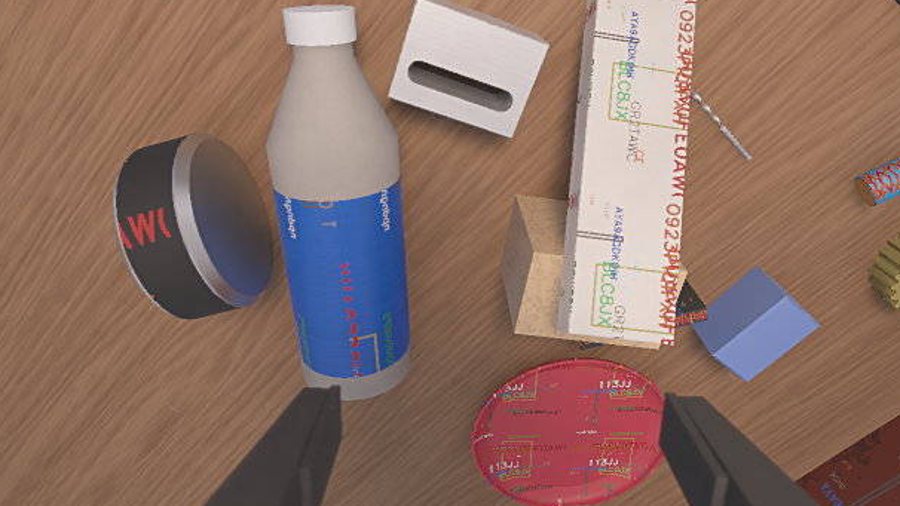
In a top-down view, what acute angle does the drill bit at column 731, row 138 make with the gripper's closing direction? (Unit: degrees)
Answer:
42
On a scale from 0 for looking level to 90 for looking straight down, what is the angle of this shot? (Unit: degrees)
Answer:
61
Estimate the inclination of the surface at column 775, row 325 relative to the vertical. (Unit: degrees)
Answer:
90
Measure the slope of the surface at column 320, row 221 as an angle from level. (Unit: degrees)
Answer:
8
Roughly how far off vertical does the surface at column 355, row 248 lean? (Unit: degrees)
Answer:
70
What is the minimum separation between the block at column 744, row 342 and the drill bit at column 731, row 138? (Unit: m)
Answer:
0.07
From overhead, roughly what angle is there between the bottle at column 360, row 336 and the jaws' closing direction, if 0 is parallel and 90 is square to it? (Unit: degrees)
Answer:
88
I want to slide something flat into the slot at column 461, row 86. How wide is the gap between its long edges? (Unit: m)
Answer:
0.01
